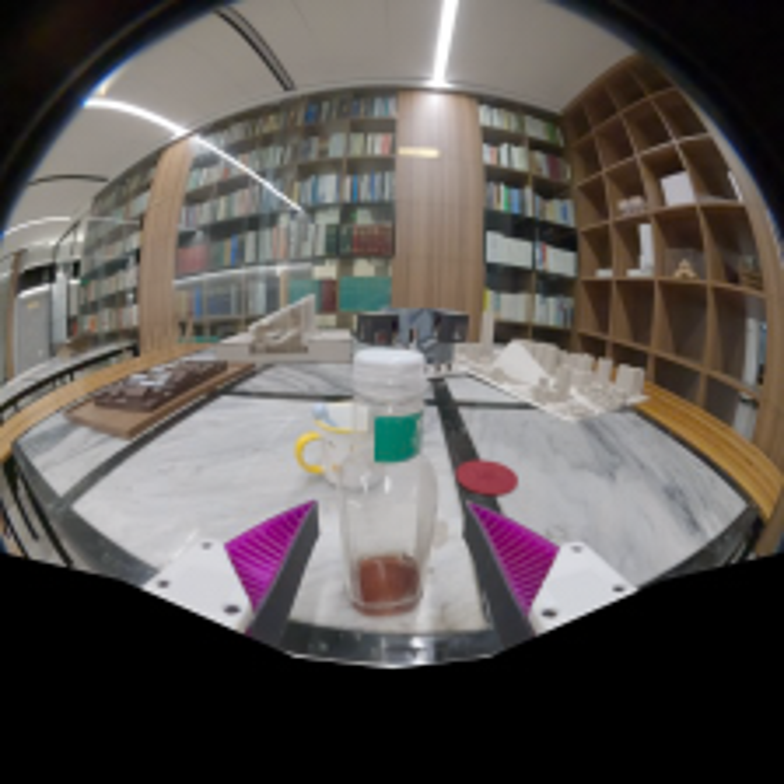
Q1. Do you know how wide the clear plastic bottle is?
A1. Maybe 5.6 centimeters.

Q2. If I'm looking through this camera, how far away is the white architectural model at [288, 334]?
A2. Depth: 110.2 centimeters.

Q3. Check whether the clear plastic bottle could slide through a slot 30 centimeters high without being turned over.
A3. yep

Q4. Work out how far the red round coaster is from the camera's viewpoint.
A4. The depth is 40.9 centimeters.

